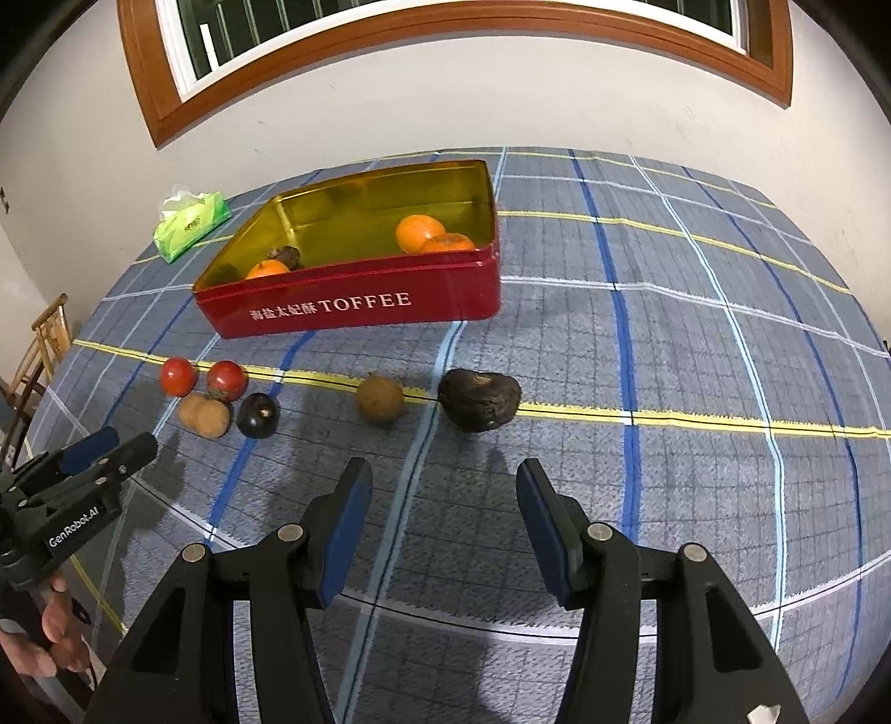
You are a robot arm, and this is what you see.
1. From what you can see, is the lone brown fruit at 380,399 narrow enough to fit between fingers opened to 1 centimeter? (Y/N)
N
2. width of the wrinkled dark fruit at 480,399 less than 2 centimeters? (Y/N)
N
